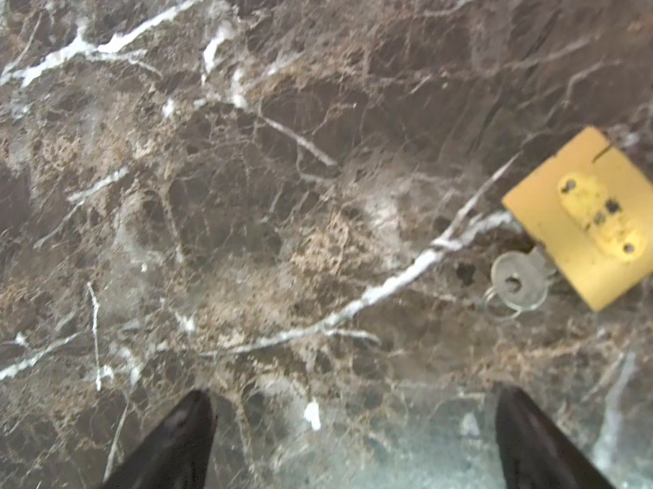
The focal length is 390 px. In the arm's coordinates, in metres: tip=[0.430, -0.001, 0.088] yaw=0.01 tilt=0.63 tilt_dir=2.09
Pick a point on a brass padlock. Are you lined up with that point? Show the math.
Brass padlock: at (598, 216)
Going straight down, the gripper lands at: (407, 327)
Error right in the picture: about 0.068 m
Error up in the picture: about 0.044 m
Picture right, in the arm's axes = (cos(yaw), sin(yaw)) = (cos(0.01), sin(0.01)) = (1.000, 0.010)
Picture up, in the arm's axes = (-sin(yaw), cos(yaw)) = (-0.010, 1.000)
Move = error right * picture right + error up * picture up = 0.068 * (1.000, 0.010) + 0.044 * (-0.010, 1.000) = (0.068, 0.045) m
Goal = tip + move = (0.430, -0.001) + (0.068, 0.045) = (0.498, 0.044) m
Distance to move = sqrt(0.068^2 + 0.045^2) = 0.082 m
Lined up (within 0.02 m)? 0.082 >= 0.02, so no
